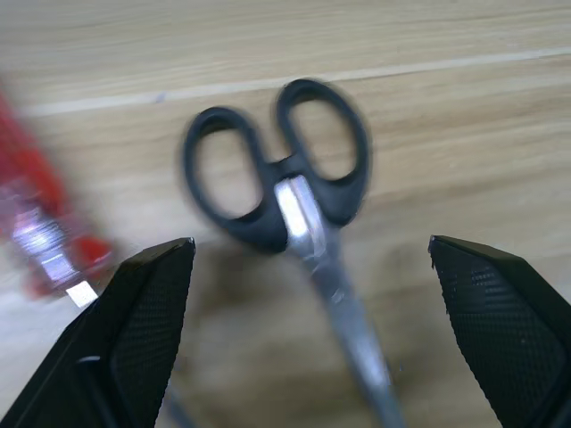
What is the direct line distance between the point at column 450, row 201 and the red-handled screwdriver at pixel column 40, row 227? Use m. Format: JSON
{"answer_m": 0.136}
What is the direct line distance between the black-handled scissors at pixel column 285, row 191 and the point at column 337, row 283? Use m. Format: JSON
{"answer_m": 0.035}
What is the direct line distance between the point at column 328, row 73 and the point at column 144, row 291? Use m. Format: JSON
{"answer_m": 0.103}
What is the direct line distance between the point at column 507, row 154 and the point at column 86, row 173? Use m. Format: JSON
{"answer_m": 0.153}
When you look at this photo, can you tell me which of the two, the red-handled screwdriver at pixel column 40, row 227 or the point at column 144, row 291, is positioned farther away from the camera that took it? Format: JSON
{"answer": "red-handled screwdriver at pixel column 40, row 227"}
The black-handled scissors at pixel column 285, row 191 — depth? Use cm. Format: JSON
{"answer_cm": 11.7}
